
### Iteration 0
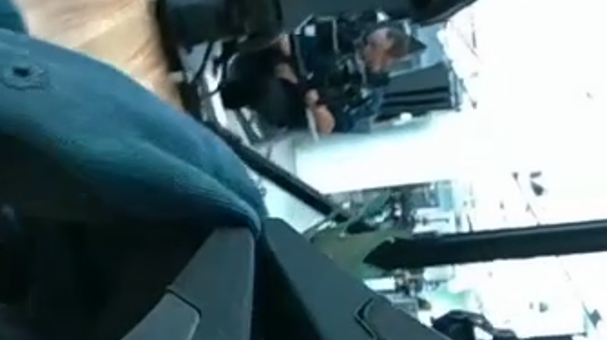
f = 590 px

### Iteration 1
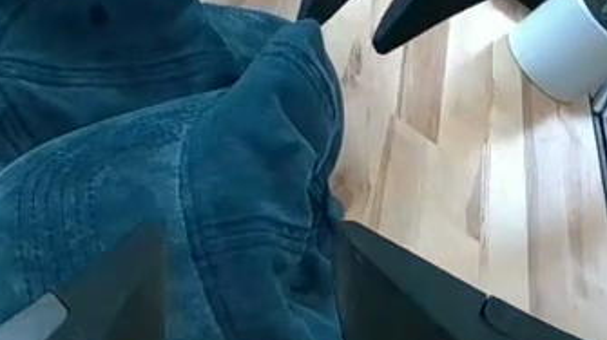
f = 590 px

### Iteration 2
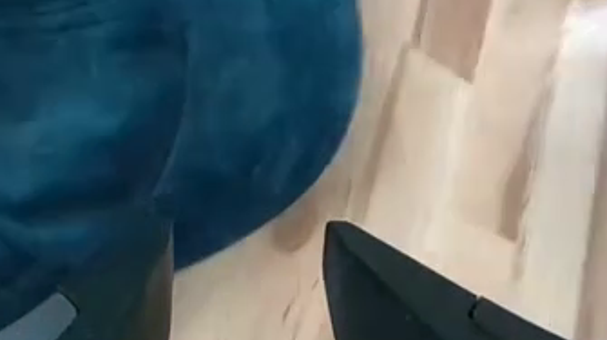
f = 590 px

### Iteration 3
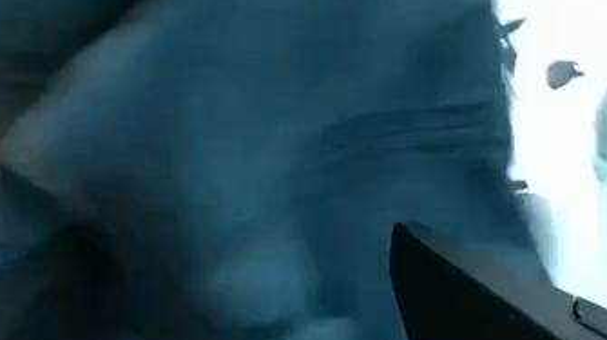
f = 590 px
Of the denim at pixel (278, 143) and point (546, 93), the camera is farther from point (546, 93).
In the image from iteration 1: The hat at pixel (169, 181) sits 22.3cm from the camera.
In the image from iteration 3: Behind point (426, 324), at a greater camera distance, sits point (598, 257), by 367.0cm.
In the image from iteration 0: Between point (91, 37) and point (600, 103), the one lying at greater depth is point (600, 103).
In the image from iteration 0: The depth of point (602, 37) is 415.2cm.
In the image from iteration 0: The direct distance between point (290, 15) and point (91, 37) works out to 26.5cm.
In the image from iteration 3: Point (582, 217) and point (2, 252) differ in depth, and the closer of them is point (2, 252).
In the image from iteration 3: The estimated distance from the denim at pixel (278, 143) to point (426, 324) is 3.8cm.
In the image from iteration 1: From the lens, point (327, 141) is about 28.7cm away.
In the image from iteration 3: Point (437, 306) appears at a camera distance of 9.6cm.
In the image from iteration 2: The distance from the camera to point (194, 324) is 20.1cm.
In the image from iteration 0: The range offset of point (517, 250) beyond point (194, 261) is 73.1cm.
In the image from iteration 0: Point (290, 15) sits 71.2cm from the camera.
